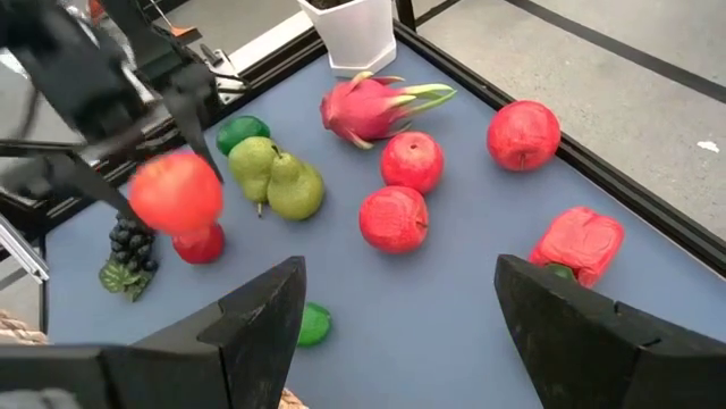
- For the spot at (124,301) and the spot at (364,284), which is farther from the camera?
- The spot at (124,301).
- Which has the larger depth value, the spot at (458,356) or the spot at (474,58)?
- The spot at (474,58).
- which is nearer, the spot at (11,281) or the spot at (564,84)
- The spot at (11,281).
- What's the range from the camera to the spot at (684,88)?
- Approximately 55.7 inches.
- Estimate the real-world distance between the spot at (474,58) and the spot at (684,88).
- Approximately 33.4 inches.
